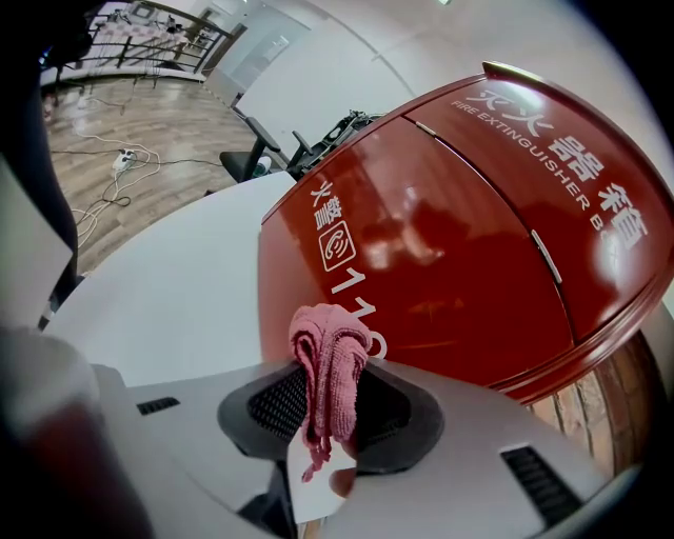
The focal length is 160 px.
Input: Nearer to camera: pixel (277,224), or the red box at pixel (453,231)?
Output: red box at pixel (453,231)
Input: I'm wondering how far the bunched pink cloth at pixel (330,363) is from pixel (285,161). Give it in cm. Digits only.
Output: 294.5
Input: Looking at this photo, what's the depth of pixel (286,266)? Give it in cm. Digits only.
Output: 20.0
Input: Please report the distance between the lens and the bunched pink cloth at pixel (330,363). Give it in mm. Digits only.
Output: 79
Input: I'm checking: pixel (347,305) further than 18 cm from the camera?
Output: no
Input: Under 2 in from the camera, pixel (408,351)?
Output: no
